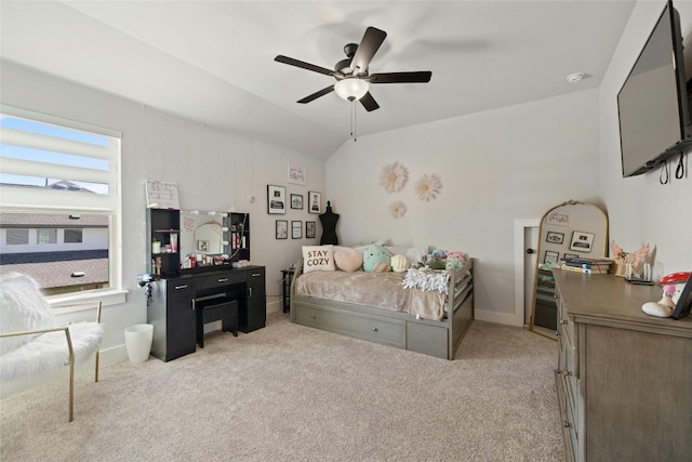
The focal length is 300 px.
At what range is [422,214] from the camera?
4.30m

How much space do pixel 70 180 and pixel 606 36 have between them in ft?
14.9

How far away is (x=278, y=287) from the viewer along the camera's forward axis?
175 inches

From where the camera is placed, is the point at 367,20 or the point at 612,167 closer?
the point at 367,20

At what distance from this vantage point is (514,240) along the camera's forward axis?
367 cm

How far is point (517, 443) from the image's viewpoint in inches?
67.1

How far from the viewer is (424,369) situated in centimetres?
259

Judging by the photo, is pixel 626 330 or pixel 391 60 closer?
pixel 626 330

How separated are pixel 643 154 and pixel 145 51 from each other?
11.5 feet

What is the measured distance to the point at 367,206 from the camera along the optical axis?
15.8 feet

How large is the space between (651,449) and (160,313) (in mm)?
3365

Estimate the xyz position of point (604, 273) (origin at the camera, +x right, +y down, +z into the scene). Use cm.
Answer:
(187, 31, 214)

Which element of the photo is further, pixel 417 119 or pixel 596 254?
pixel 417 119

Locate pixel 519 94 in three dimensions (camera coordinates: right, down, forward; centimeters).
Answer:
(196, -154, 334)

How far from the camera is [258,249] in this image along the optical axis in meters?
4.18

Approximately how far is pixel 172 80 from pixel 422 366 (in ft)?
11.4

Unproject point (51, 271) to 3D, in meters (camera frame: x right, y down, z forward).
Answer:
(-2.52, 0.34, 2.52)

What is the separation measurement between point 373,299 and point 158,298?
7.07 feet

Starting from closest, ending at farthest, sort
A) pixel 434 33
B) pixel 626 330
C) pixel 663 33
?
pixel 626 330 < pixel 663 33 < pixel 434 33

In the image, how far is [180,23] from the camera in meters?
2.10

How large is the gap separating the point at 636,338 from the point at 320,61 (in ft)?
8.98

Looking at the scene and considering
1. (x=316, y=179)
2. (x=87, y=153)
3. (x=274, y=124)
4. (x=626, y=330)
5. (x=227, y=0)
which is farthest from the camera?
(x=316, y=179)

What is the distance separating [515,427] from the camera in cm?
183
